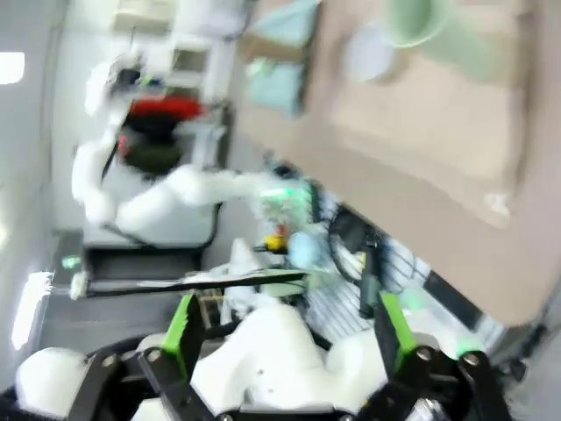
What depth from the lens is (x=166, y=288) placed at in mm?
726

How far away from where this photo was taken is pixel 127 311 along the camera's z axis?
3518mm

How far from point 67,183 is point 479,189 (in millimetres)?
4693

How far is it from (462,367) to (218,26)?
4.552 metres

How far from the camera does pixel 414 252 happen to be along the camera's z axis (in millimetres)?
493

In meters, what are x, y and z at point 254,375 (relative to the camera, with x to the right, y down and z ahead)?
(-0.045, 0.238, 0.439)

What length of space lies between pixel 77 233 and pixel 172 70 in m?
2.724

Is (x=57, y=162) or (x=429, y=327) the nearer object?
(x=429, y=327)

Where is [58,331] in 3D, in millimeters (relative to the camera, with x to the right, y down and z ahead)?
(-2589, 1303, 2822)

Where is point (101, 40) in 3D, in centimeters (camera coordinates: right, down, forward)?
(-231.6, -223.9, 310.5)

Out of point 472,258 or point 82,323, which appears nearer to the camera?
point 472,258

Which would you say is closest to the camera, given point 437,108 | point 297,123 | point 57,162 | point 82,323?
point 437,108

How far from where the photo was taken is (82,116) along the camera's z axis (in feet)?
11.248

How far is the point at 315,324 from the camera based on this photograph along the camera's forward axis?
1019 mm

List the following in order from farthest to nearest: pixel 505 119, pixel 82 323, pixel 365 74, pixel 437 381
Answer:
pixel 82 323
pixel 365 74
pixel 505 119
pixel 437 381

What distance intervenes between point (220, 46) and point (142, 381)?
4.551 metres

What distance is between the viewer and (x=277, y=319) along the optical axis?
474 millimetres

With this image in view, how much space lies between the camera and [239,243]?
4.953 feet

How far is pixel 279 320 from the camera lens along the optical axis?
1.548 feet

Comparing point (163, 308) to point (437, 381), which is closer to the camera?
point (437, 381)

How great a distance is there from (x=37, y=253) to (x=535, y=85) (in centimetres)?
426.8

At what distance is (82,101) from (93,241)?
2090 mm

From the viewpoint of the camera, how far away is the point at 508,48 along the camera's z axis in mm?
307
